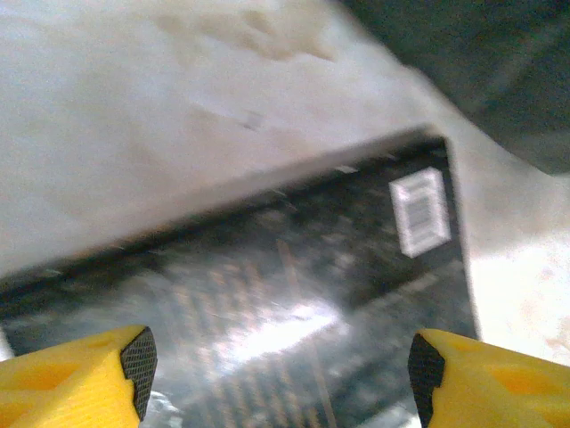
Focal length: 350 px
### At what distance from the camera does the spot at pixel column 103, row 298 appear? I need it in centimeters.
12.7 centimeters.

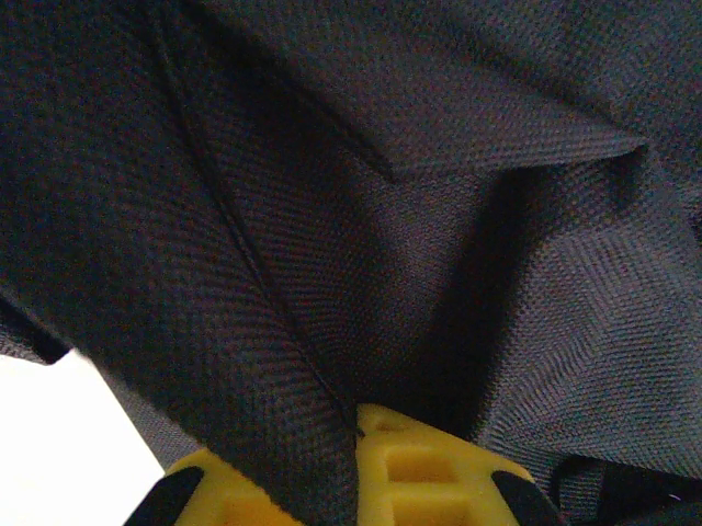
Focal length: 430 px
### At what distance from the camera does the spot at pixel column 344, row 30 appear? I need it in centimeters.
7.5 centimeters.

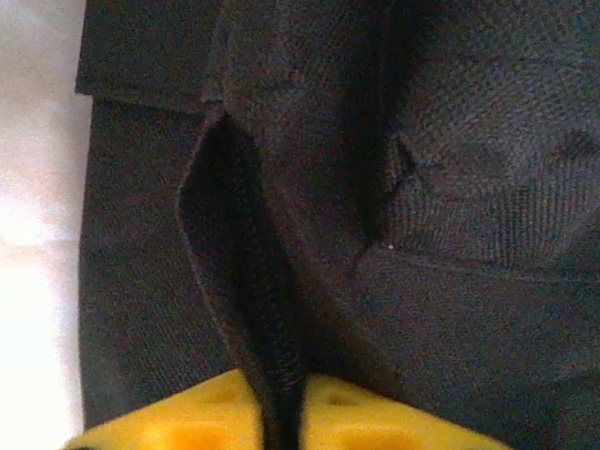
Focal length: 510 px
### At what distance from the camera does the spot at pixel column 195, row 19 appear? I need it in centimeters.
12.2 centimeters.

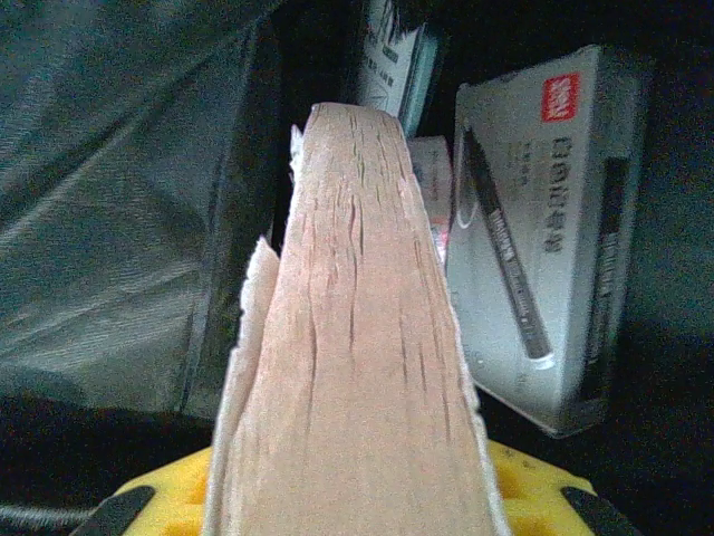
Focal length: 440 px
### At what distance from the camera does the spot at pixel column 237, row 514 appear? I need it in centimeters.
5.0 centimeters.

